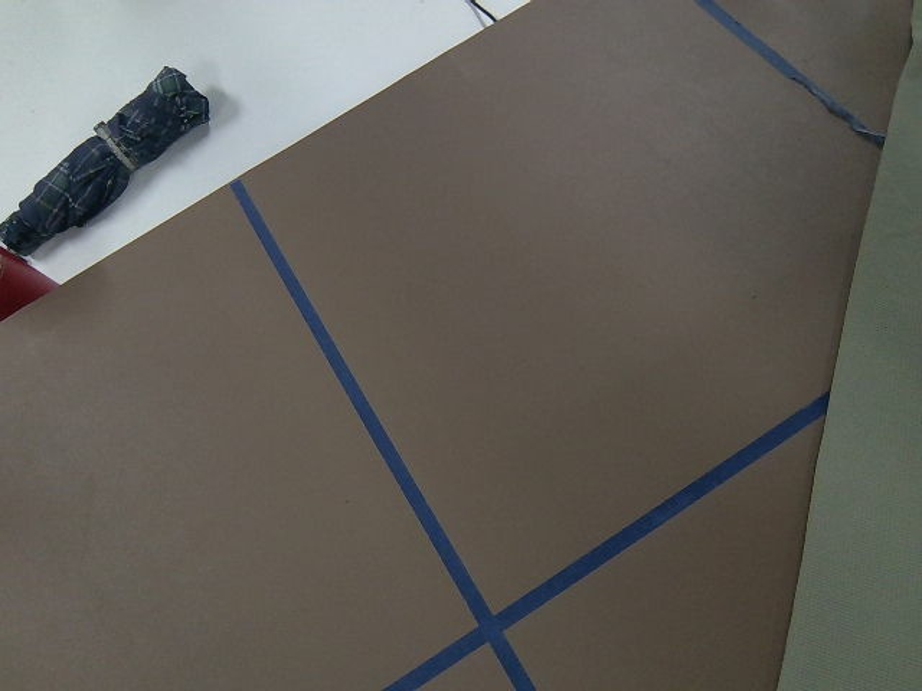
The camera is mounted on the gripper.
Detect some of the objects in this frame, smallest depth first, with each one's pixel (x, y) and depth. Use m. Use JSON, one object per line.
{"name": "green fabric", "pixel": [856, 625], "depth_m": 0.363}
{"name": "red object", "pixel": [20, 284], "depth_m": 0.572}
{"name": "dark plaid folded umbrella", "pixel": [98, 170], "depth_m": 0.666}

